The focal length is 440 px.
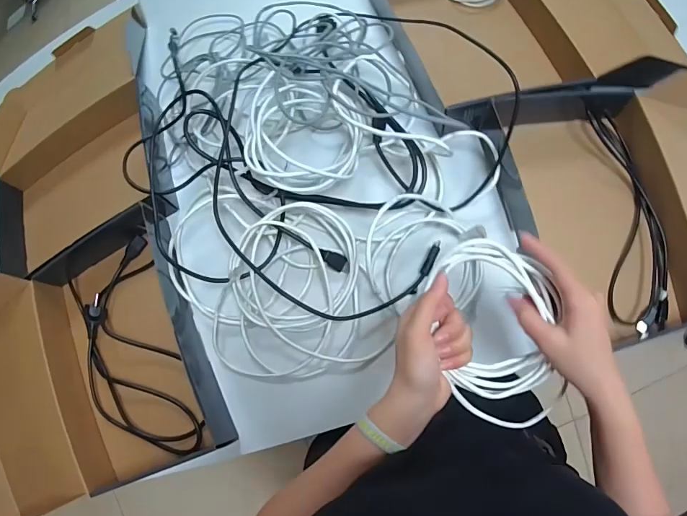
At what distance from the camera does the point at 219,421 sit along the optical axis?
0.545 metres

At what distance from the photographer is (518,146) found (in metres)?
0.604

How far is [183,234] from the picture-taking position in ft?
2.078

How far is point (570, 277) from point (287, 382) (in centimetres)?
37.4

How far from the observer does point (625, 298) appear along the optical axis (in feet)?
1.665

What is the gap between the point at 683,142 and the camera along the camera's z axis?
1.628 feet

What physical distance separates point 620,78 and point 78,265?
85.3 centimetres

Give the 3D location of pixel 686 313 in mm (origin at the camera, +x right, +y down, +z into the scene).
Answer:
(487, 60, 490)

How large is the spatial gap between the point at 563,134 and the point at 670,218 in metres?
0.201

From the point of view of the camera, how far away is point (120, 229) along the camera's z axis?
59.2 cm

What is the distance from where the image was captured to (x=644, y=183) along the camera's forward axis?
536mm

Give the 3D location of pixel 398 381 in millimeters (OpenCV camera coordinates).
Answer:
(44, 101, 350)

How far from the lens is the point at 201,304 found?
572 mm

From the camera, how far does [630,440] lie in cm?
29.3

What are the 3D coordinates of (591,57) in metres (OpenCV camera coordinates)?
(0.342, -0.310, 0.525)

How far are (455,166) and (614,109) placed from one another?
28.6cm
